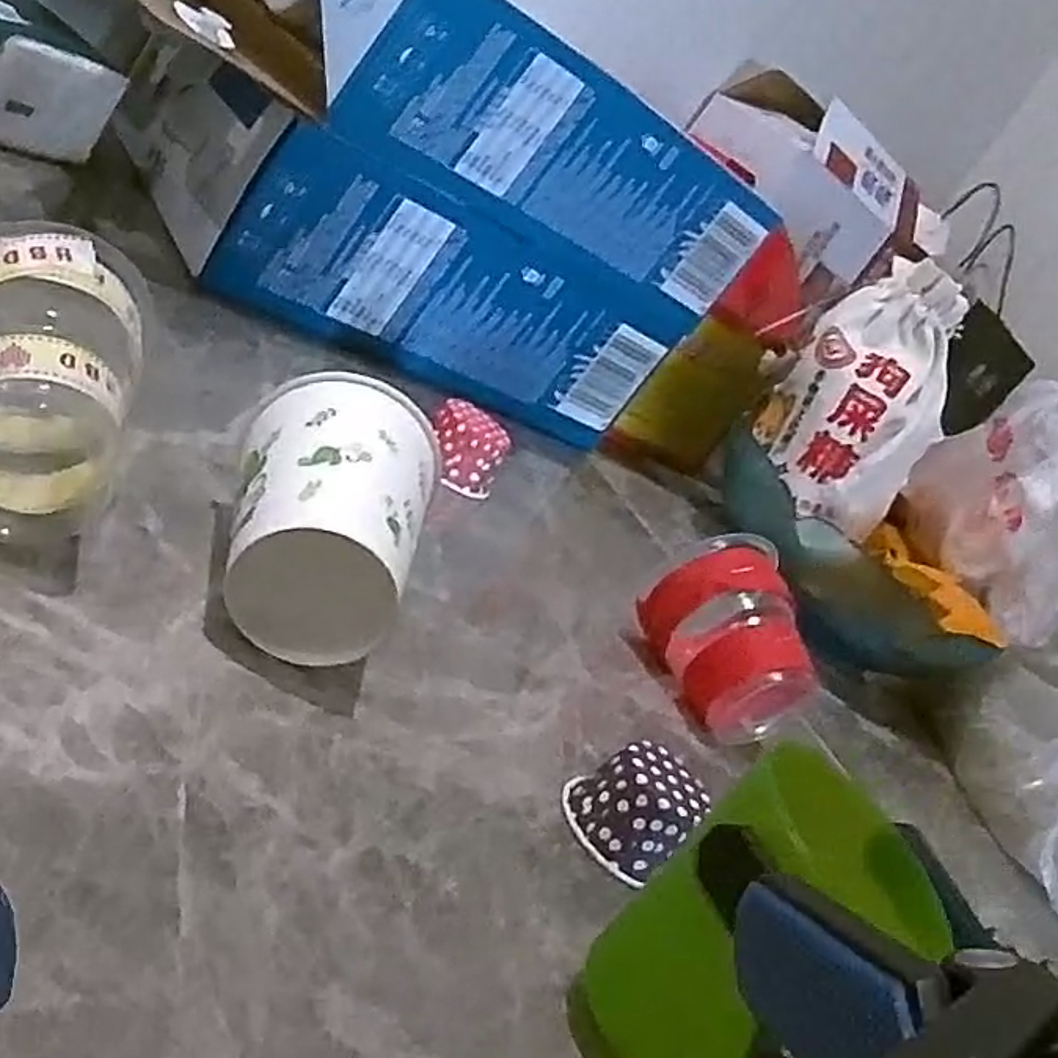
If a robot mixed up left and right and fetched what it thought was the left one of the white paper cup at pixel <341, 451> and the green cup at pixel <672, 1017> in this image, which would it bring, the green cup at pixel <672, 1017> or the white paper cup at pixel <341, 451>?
the green cup
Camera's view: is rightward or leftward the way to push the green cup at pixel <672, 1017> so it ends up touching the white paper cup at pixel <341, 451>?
leftward
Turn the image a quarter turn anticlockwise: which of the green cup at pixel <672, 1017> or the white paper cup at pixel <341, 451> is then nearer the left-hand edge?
the white paper cup
